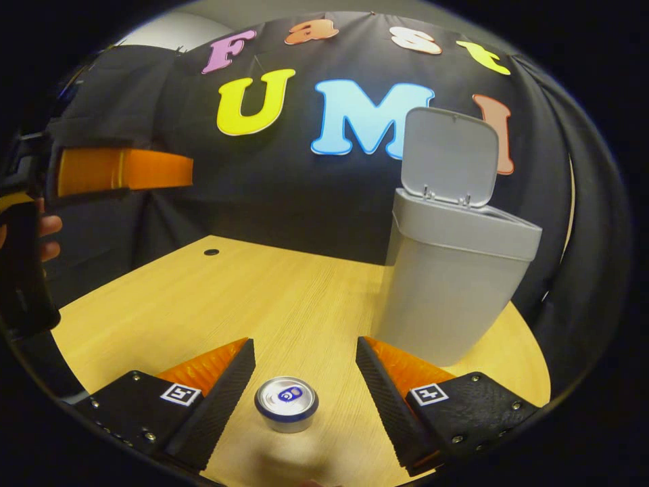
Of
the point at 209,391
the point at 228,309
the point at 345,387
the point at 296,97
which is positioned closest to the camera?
the point at 209,391

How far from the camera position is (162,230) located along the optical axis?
67.5 cm

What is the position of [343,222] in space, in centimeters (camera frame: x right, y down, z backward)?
(5.7, -6.9, -62.4)

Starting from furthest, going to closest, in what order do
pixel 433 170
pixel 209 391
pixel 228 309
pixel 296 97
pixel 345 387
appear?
1. pixel 296 97
2. pixel 228 309
3. pixel 433 170
4. pixel 345 387
5. pixel 209 391

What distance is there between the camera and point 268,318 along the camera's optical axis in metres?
0.377

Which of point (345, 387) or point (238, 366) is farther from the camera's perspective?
point (345, 387)

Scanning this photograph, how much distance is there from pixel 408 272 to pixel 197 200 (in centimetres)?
75.4

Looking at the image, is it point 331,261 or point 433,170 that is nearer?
point 433,170

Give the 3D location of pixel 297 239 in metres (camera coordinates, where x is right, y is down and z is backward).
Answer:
(-0.088, -0.014, -0.684)

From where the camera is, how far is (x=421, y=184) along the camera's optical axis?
1.204ft

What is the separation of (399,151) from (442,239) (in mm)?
405

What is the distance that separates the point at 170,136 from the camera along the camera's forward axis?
596mm

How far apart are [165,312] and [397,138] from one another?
0.720 metres

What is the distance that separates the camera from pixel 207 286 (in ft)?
1.457

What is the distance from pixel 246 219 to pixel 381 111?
1.892 ft

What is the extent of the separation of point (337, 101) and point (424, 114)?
0.310 metres

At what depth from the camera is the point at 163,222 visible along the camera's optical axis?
2.197 feet

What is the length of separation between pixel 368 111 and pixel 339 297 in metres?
0.558

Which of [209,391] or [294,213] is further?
[294,213]

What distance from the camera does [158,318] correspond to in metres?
0.306

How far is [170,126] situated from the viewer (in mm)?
582

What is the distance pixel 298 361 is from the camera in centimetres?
28.5

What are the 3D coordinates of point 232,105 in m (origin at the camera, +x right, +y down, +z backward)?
(-0.299, -0.538, -0.537)
